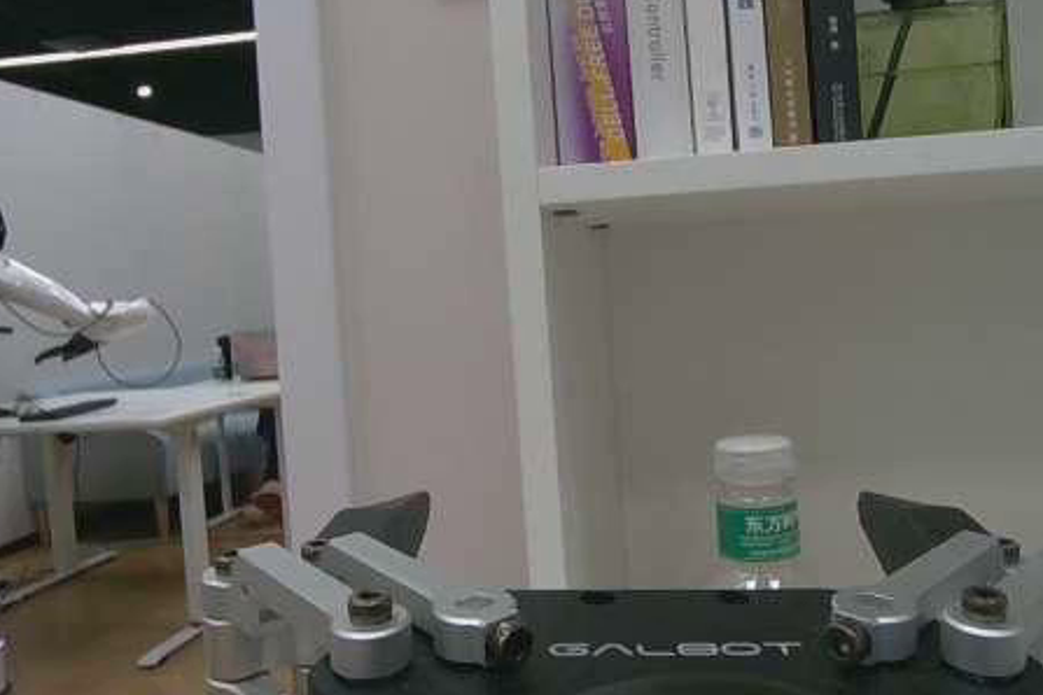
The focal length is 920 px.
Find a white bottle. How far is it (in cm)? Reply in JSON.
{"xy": [759, 532], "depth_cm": 44.8}
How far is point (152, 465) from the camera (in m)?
3.840
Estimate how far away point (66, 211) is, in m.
4.193
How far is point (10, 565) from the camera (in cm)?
359.9
